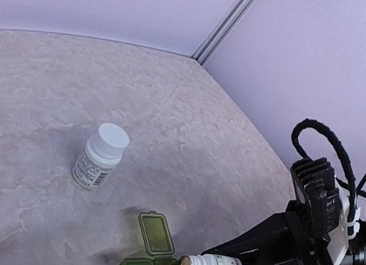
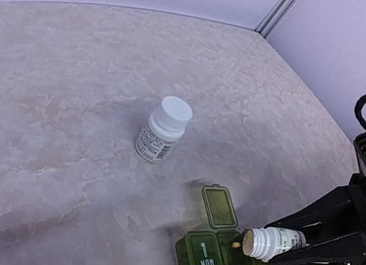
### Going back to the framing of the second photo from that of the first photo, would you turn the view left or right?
Left

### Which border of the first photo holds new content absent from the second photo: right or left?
Right

